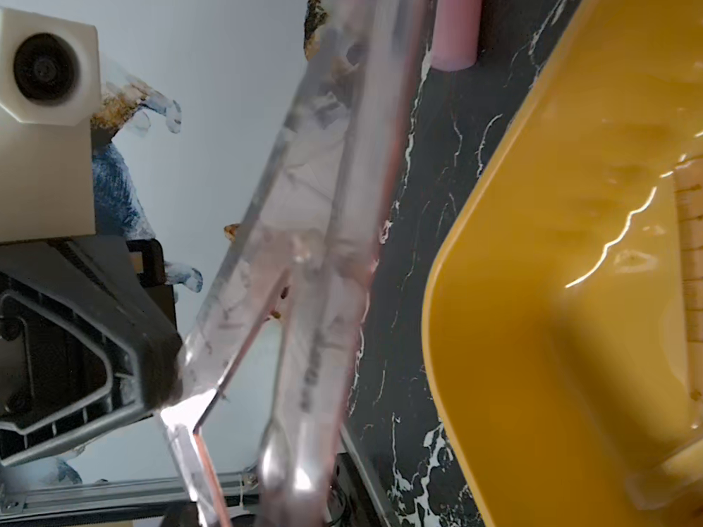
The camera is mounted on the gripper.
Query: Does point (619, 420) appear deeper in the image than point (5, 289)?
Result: yes
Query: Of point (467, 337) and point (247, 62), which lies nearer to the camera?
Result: point (467, 337)
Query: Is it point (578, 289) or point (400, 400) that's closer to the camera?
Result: point (578, 289)
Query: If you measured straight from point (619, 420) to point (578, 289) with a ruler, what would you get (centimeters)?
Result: 5.4
